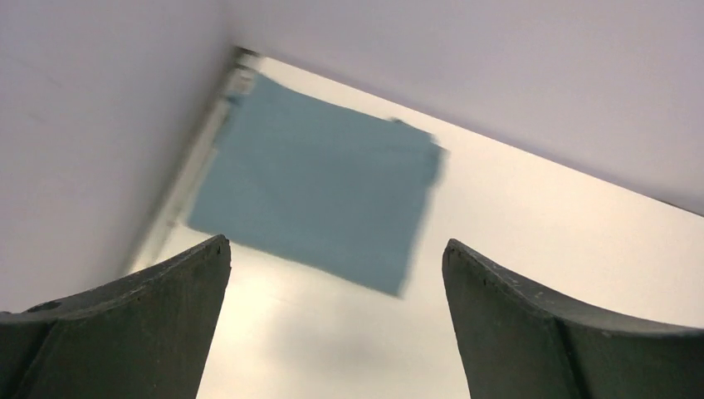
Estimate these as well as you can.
Query: fingers to the blue-grey t-shirt near (x=320, y=194) how far
Answer in centimeters. Round it. Just the number.
Result: 33
